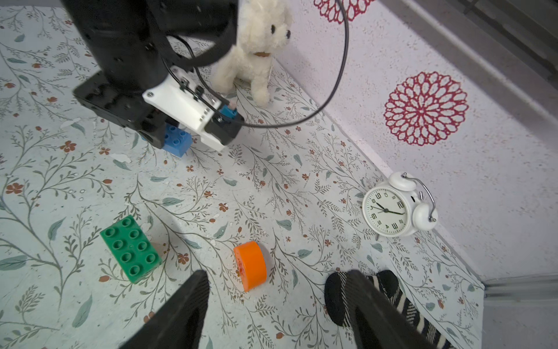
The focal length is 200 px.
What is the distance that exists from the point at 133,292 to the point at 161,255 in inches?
1.93

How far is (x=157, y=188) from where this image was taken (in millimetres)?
328

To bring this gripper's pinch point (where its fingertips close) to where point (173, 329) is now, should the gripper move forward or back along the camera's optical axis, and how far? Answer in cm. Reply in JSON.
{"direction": "back", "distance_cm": 2.9}

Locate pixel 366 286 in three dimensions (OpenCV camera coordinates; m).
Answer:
(0.037, 0.044, 0.080)

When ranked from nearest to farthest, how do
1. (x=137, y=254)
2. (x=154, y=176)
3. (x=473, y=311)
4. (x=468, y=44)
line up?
(x=137, y=254) → (x=154, y=176) → (x=468, y=44) → (x=473, y=311)

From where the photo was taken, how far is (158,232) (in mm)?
298

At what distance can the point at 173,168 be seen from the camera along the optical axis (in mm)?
354

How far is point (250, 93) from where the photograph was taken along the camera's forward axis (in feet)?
1.755

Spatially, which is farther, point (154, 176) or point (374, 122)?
point (374, 122)

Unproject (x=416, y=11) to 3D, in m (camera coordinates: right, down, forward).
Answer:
(0.306, -0.324, 0.426)

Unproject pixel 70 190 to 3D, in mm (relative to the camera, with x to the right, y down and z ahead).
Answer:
(-300, 26, 282)

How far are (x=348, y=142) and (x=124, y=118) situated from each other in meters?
0.552

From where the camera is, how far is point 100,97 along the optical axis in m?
0.183

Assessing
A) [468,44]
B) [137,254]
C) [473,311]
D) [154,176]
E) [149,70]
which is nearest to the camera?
[149,70]

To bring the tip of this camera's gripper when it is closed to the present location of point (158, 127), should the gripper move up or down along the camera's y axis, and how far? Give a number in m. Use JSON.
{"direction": "up", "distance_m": 0.095}

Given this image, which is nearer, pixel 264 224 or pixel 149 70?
pixel 149 70

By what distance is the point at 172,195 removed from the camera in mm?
331

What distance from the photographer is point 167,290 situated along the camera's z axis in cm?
26.8

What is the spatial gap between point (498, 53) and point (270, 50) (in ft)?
1.460

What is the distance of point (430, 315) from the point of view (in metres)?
0.405

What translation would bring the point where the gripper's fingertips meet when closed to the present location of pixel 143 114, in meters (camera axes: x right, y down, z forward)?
(-0.131, -0.102, 0.095)

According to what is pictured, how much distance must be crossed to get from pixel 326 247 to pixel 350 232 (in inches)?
3.04

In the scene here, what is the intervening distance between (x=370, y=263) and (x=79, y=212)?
51.3cm

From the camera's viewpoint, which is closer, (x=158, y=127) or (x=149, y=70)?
(x=149, y=70)

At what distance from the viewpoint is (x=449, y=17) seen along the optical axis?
398 millimetres

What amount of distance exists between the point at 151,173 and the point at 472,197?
73.4 cm

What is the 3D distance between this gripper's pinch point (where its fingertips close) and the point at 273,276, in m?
0.260
